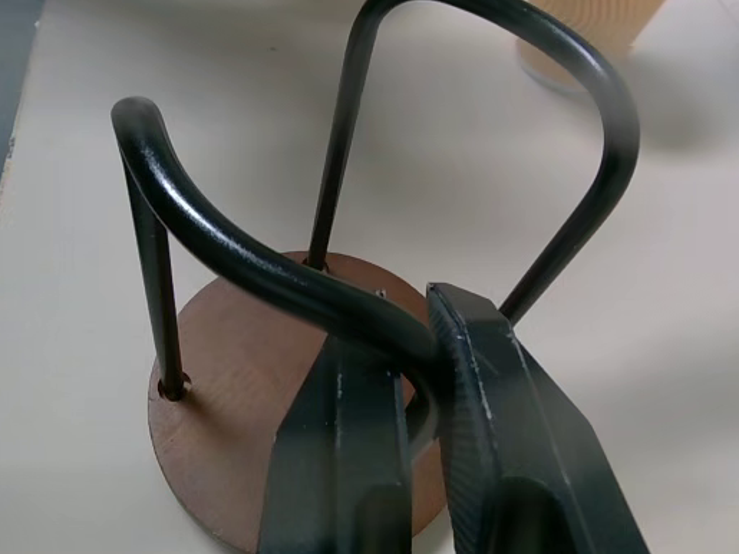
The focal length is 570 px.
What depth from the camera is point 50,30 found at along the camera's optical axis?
26.3 centimetres

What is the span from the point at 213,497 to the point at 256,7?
24.2 cm

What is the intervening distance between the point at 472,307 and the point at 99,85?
0.769 feet

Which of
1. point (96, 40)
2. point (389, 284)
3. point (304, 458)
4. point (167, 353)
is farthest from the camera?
point (96, 40)

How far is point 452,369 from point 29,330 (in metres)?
0.170

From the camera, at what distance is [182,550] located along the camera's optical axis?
0.162 m

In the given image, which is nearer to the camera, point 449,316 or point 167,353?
point 449,316

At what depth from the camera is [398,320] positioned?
72 millimetres

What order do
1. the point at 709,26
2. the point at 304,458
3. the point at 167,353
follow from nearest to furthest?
the point at 304,458
the point at 167,353
the point at 709,26

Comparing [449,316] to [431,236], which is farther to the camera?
[431,236]

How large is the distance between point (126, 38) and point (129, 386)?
0.179 metres

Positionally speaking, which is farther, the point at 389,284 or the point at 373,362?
the point at 389,284

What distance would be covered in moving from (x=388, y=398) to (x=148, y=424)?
0.128 metres

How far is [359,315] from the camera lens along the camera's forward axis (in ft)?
0.224

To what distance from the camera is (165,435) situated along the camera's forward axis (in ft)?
0.559

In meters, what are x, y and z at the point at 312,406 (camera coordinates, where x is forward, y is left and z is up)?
(0.068, 0.007, -0.015)

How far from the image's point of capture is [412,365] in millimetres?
74

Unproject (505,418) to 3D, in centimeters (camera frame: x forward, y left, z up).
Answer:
(6.6, -1.5, -1.6)

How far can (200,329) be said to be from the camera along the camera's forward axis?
0.188 metres

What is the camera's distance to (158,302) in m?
0.122

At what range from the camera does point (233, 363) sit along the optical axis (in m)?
0.184

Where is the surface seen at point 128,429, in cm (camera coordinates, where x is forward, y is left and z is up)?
(17.6, 7.5, -4.8)
